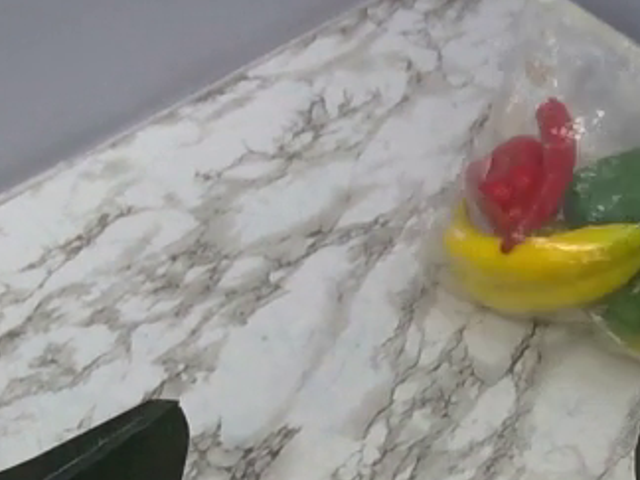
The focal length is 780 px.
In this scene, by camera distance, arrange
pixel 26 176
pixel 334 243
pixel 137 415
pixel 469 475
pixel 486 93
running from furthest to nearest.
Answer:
pixel 486 93 > pixel 26 176 > pixel 334 243 > pixel 469 475 > pixel 137 415

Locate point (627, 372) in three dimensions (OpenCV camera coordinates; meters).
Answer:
(0.239, 0.102, 0.571)

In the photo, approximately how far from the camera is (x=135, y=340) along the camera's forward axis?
0.608m

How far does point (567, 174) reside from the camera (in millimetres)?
558

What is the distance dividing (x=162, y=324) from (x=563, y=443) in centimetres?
31.8

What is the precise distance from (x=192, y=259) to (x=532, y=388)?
0.293 metres

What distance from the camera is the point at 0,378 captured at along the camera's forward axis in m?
0.594

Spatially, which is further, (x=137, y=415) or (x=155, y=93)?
(x=155, y=93)

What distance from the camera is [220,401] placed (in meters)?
0.573

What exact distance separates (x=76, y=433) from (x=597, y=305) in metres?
0.386

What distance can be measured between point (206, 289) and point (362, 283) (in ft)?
0.407

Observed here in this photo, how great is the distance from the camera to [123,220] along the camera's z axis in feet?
2.245

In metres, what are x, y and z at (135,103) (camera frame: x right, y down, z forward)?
(-0.164, -0.121, 0.753)

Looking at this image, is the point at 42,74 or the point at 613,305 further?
the point at 42,74

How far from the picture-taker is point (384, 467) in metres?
0.533

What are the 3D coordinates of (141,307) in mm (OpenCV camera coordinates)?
(-138, 54, 628)

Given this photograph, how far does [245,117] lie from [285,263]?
0.579 ft

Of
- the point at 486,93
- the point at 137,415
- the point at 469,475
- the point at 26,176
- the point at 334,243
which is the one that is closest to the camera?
the point at 137,415

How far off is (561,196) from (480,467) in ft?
0.669

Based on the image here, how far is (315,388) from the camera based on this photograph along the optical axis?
0.576m

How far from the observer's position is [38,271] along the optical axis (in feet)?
2.146

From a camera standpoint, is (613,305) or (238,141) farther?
(238,141)

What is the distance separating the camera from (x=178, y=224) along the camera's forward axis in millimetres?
679
